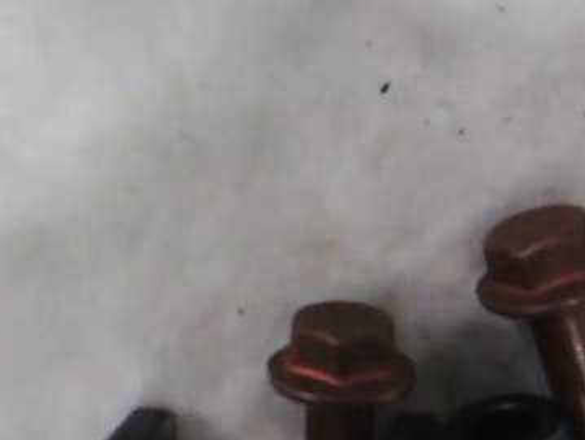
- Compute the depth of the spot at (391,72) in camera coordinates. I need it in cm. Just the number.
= 11
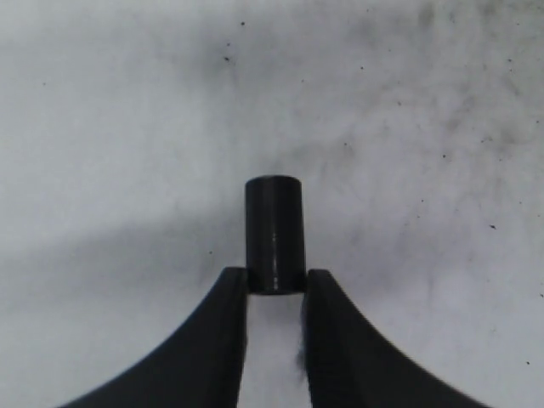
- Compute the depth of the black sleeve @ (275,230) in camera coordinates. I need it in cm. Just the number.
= 12
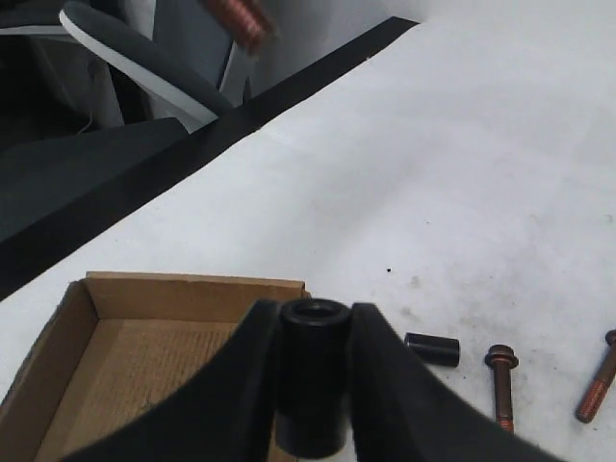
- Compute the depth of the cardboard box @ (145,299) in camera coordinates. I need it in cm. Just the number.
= 32
